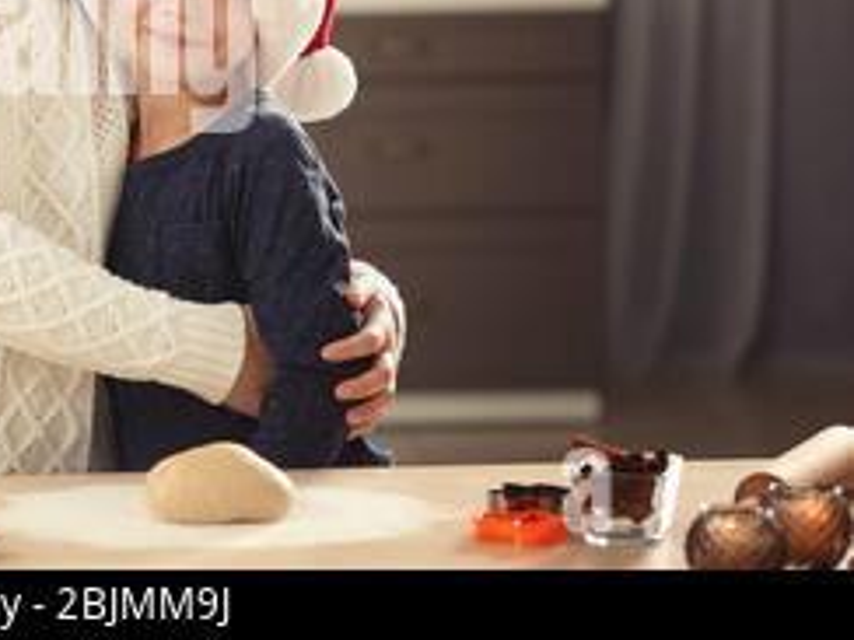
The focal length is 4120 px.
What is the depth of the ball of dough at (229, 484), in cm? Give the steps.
Opposite edges: (144, 487), (293, 484)
True span ≈ 12.6 cm
Span in pixels = sqrt((293 - 144)^2 + (487 - 484)^2) = 149 px
Distance = focal length * true span / span in pixels = 4120 * 12.6 / 149 = 348.4 cm
